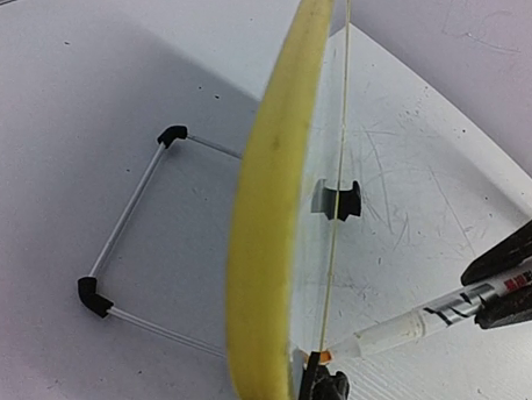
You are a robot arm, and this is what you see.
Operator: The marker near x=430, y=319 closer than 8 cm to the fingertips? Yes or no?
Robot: Yes.
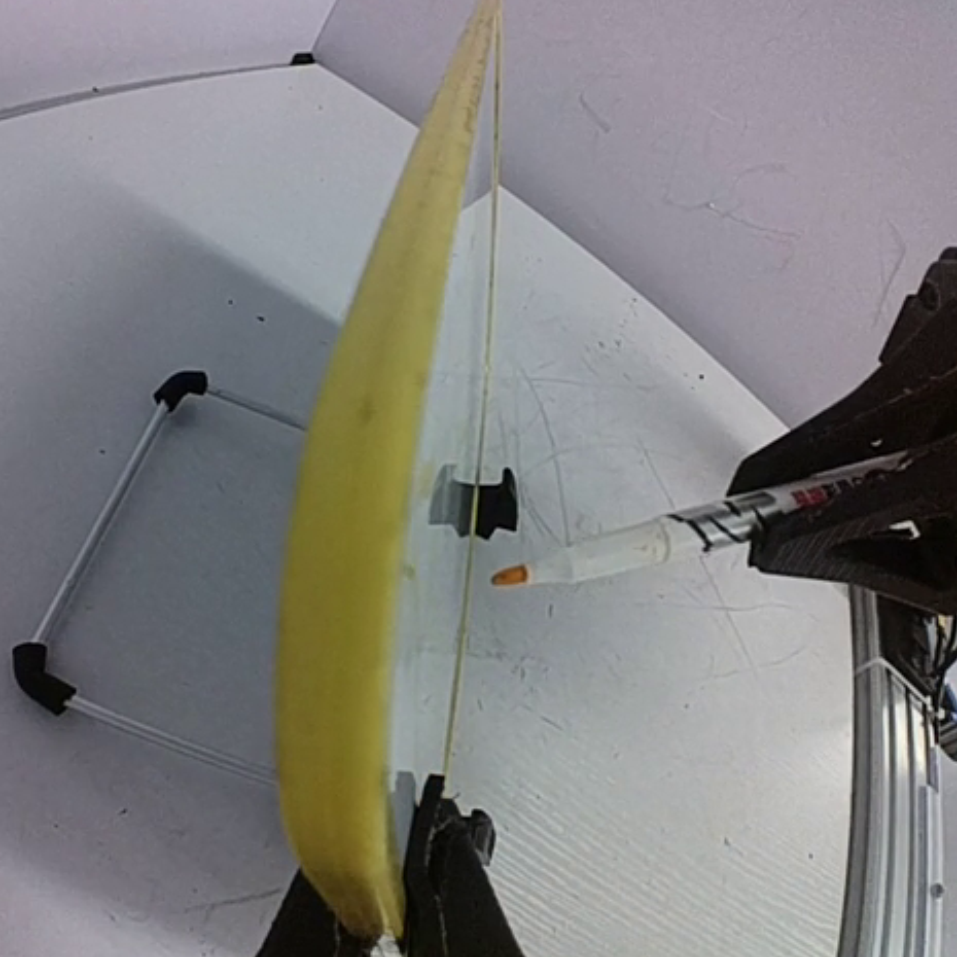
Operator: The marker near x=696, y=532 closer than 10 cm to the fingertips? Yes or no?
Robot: Yes.
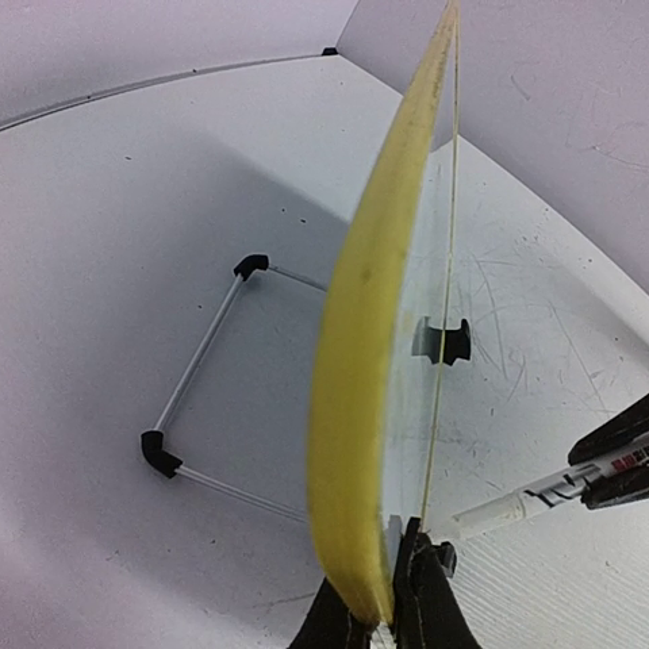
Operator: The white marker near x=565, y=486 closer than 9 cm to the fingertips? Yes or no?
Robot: Yes.
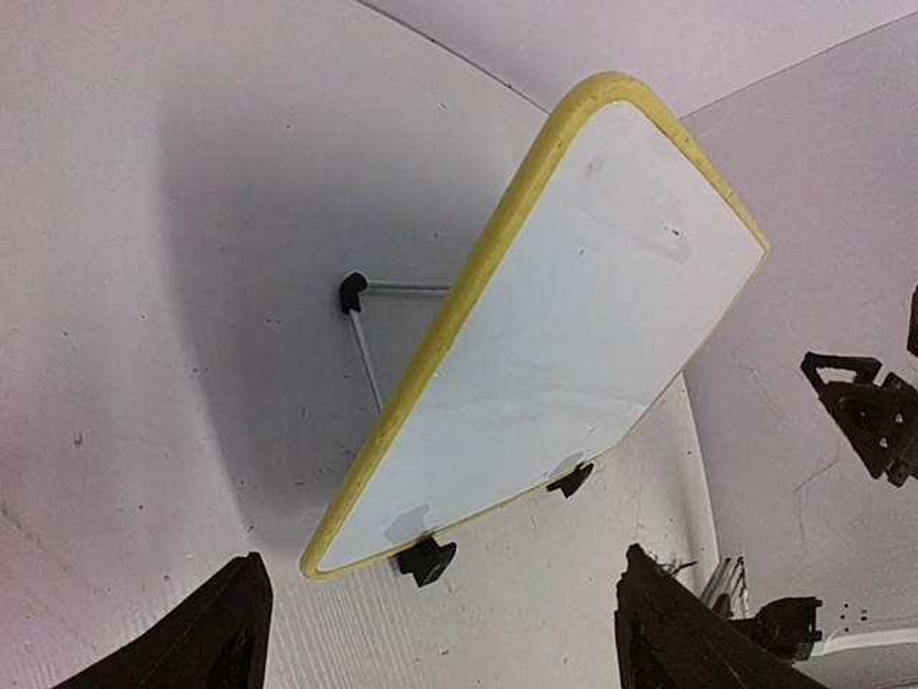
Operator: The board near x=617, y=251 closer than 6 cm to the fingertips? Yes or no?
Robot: No.
